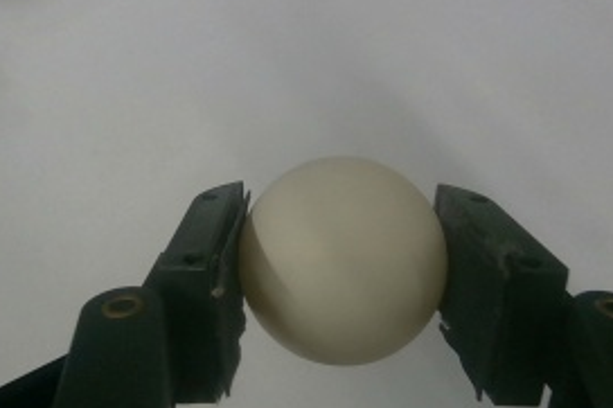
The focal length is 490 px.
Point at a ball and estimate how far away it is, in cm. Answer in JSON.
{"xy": [341, 260], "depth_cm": 8.4}
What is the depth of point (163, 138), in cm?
26.9
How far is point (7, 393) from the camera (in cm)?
6.4
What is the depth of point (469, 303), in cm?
8.2
